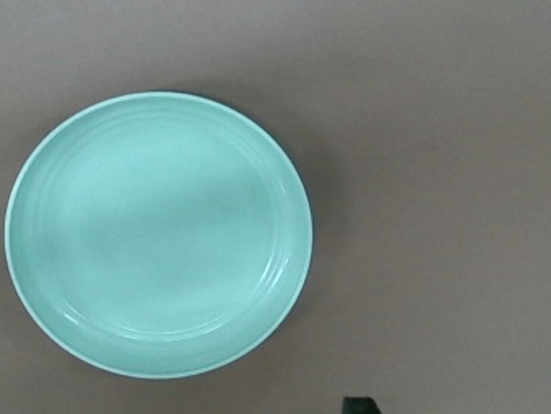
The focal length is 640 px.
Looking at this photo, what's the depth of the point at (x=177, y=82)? 39.9 centimeters
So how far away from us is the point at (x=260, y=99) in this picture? 41.1 centimeters
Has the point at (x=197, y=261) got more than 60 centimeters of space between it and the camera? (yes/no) no
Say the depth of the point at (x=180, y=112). 39.5 centimeters
